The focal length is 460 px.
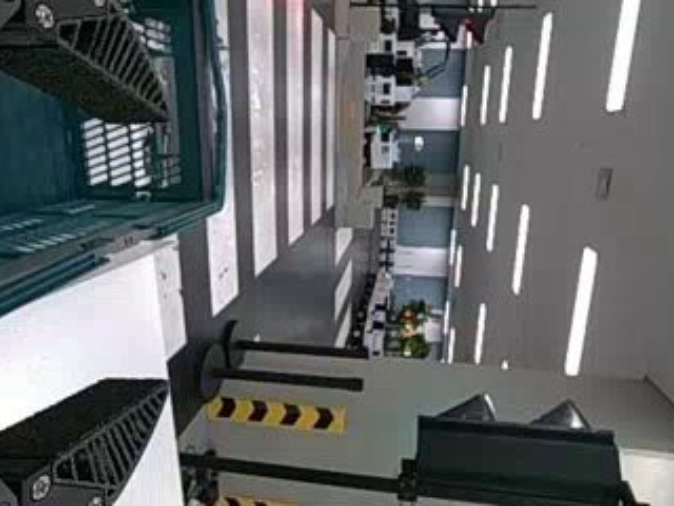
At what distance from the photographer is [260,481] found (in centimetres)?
267.8

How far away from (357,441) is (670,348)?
1963 mm

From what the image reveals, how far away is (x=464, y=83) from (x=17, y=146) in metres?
10.87

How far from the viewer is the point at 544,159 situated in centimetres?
545.6

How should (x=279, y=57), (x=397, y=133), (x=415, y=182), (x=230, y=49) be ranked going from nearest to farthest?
1. (x=230, y=49)
2. (x=279, y=57)
3. (x=397, y=133)
4. (x=415, y=182)

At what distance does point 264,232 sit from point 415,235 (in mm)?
7526

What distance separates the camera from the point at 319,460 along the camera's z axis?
2592mm

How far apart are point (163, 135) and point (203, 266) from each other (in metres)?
2.11

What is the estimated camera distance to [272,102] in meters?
3.50

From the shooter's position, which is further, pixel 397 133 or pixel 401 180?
pixel 401 180

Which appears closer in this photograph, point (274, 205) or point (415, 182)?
point (274, 205)

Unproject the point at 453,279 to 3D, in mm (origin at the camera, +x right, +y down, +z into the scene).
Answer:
(2603, 584, 10158)

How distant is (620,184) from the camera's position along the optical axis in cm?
346.7

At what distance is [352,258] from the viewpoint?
9.36 metres

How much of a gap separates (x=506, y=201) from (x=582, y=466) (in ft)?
20.36

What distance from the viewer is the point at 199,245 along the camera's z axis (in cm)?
241.9

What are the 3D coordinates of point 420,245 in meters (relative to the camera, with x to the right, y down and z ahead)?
(1.932, -0.173, 10.594)

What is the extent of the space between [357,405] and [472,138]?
324.61 inches

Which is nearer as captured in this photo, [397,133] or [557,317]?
[557,317]

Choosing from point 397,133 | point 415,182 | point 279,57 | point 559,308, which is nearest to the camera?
point 279,57

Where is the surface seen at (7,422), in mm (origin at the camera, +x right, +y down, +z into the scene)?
(-292, 151, 403)

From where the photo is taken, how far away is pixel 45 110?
1.408 ft

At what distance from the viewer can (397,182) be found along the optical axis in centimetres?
1059.5
